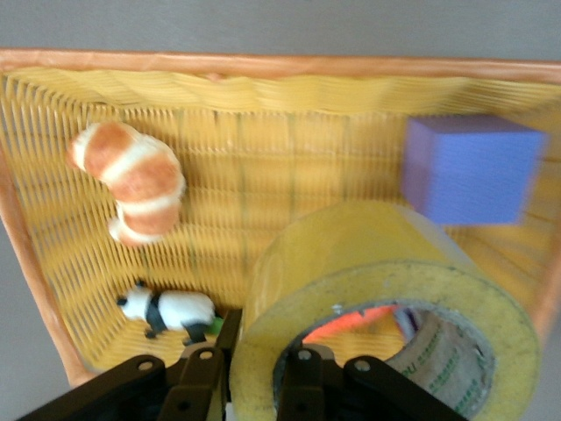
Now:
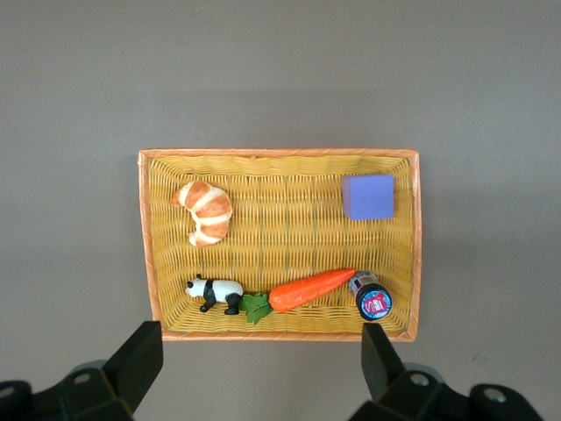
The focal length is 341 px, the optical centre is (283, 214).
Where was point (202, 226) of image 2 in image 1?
[125, 215]
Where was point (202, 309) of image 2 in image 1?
[147, 334]
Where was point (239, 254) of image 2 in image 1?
[206, 250]
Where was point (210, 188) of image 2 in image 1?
[134, 139]
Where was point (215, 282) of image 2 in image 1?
[163, 299]
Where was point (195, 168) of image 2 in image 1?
[104, 94]
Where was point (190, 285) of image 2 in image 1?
[122, 302]
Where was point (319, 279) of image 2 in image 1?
hidden
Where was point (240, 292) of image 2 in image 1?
[207, 315]
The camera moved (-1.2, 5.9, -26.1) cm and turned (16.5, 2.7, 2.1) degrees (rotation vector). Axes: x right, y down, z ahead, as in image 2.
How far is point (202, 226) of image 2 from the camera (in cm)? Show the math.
Match in image 1: (125, 215)
Lens distortion: small
Without the rotation = (125, 215) rotated by (-16.5, -2.7, -2.1) degrees = (99, 324)
Shift in x = 99 − 202 = -103 px
Pixels from centre = 99 − 283 = -184 px
Depth = (focal length × move right − pixels from centre × move ahead) / shift = (341 × (-1.2) − (-184) × (-26.1)) / (-103) = (-409.2 − 4802.4) / (-103) = -5211.6 / (-103) = 50.6 cm
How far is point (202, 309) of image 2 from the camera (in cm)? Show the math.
Match in image 1: (147, 334)
Lens distortion: small
Without the rotation = (147, 334) rotated by (-16.5, -2.7, -2.1) degrees = (110, 472)
Shift in y = 472 − 309 = 163 px
Pixels from centre = 472 − 214 = 258 px
Depth = (focal length × move down − pixels from centre × move ahead) / shift = (341 × 5.9 − 258 × (-26.1)) / 163 = (2011.9 − (-6733.8)) / 163 = 8745.7 / 163 = 53.7 cm
